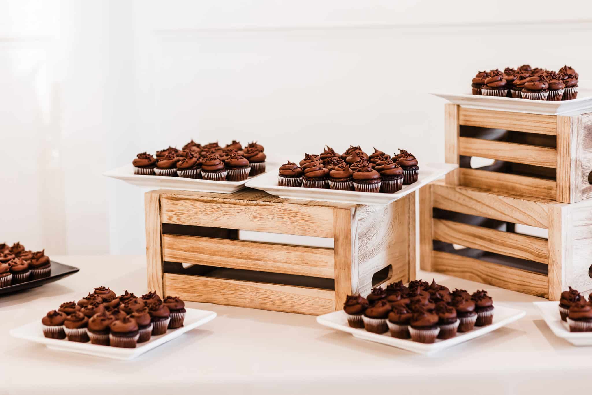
(1) What depth does the camera see the white ceramic plate at (x=349, y=195) at? Reply in plain English.
Solution: Roughly 204cm.
(2) If I'm looking through this camera, how far away is the wooden slat at (x=249, y=215)? Reply in plain English.
Solution: 211cm, roughly.
(3) Estimate how far from the lens the plate of cupcakes on crate at (x=350, y=177) is. Reply in plain English.
Solution: 205cm, roughly.
(4) What's the depth of pixel (x=2, y=281) in this frame? Reply in plain English.
Solution: Somewhere near 222cm.
(5) How distant is the wooden crate at (x=268, y=262) from the white ceramic plate at (x=349, y=195)? Reply in plain English.
Solution: They're about 22cm apart.
(6) Distance of the wooden crate at (x=268, y=262) from the lens? Reply in plain English.
Solution: Approximately 212cm.
(7) What's the depth of the white square serving plate at (x=109, y=350) in this frame? Reply in plain English.
Solution: Its depth is about 186cm.
